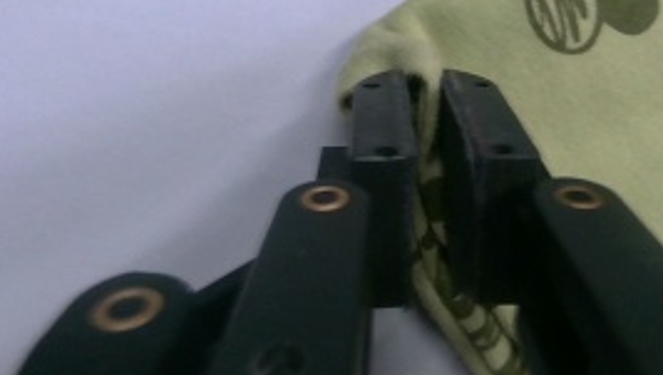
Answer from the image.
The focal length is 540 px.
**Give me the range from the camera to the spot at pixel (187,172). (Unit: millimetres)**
Depth: 102 mm.

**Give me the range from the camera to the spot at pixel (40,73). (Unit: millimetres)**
Depth: 105 mm.

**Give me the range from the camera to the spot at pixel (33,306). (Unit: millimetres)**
Depth: 91 mm.

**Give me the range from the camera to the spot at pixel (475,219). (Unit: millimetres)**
Depth: 79 mm.

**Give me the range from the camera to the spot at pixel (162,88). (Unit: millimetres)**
Depth: 108 mm.

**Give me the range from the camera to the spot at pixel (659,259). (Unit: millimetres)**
Depth: 60 mm.

